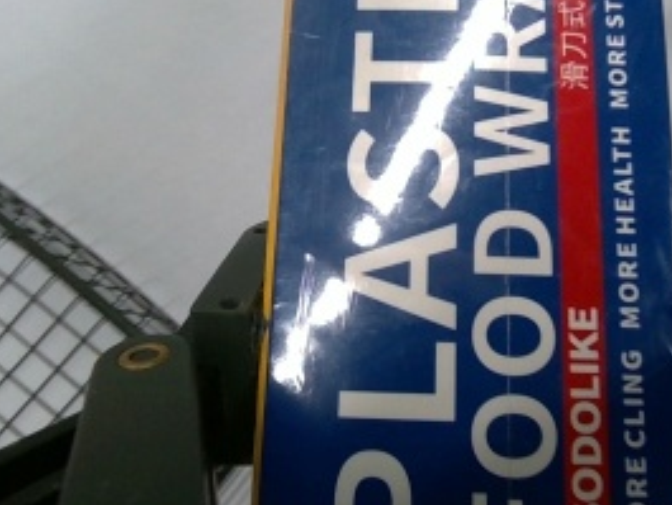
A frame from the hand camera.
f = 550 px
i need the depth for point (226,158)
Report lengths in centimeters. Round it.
24 centimeters
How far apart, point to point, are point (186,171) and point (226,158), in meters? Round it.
0.02 meters
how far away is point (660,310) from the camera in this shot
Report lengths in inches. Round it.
2 inches
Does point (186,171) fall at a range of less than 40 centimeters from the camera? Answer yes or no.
yes
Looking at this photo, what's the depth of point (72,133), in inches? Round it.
10 inches
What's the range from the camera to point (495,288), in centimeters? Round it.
6 centimeters
